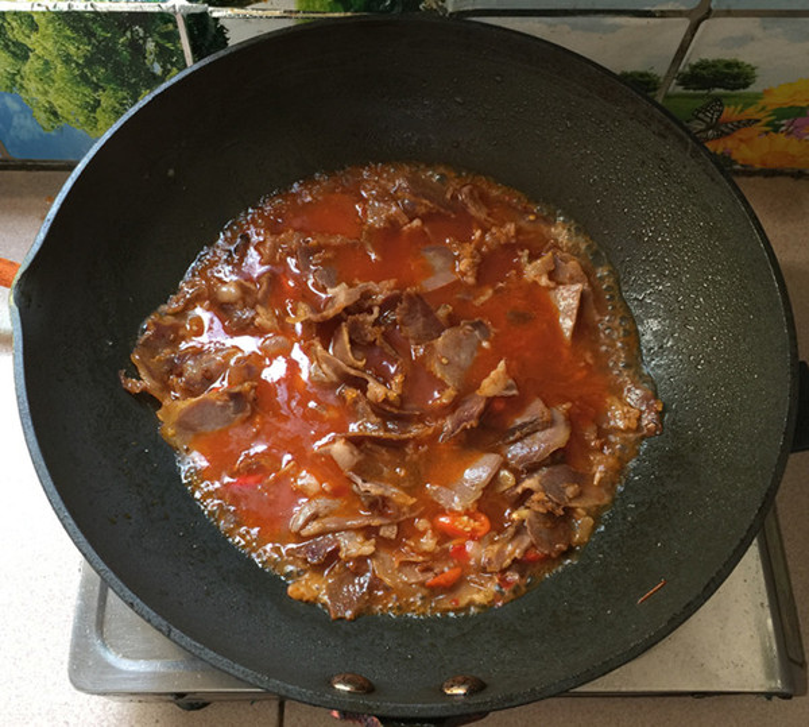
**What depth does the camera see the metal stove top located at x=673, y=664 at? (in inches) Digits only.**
22.0

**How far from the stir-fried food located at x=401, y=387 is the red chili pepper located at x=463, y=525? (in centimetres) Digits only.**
6.8

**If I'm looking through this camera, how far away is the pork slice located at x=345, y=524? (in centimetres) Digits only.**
56.1

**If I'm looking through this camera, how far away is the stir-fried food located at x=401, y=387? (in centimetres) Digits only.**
58.6

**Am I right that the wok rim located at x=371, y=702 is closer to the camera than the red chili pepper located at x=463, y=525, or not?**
Yes.

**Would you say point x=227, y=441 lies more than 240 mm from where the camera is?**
Yes.

